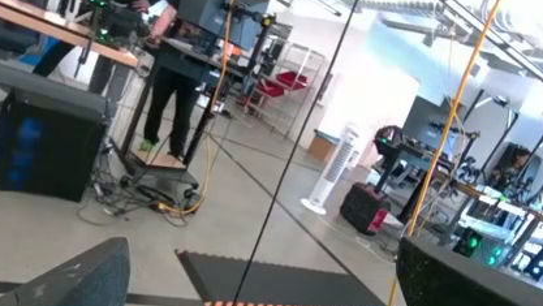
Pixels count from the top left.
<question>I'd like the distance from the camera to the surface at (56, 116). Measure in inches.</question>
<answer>About 79 in</answer>
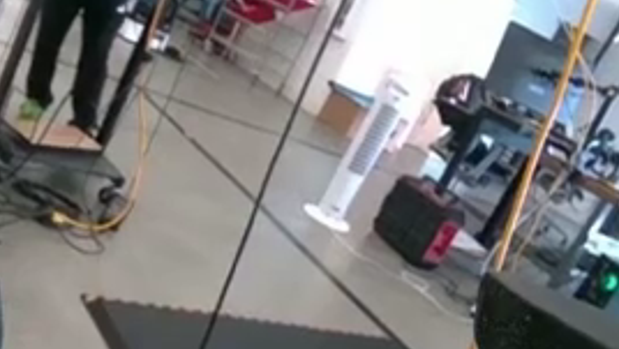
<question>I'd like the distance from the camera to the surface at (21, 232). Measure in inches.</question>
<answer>About 94 in</answer>
